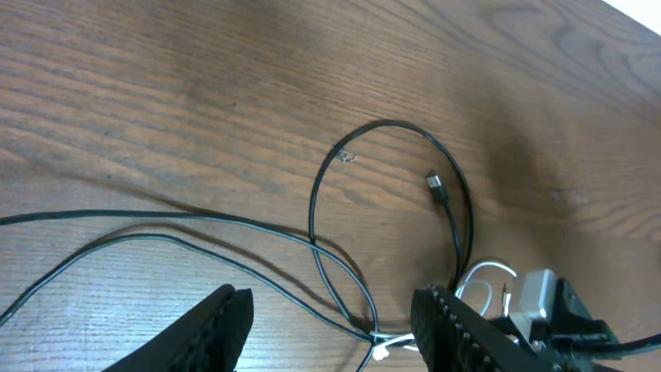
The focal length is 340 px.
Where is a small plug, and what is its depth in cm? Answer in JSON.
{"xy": [437, 187], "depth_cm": 36.3}
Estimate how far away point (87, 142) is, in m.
0.24
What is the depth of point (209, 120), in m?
0.27
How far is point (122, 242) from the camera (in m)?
0.25
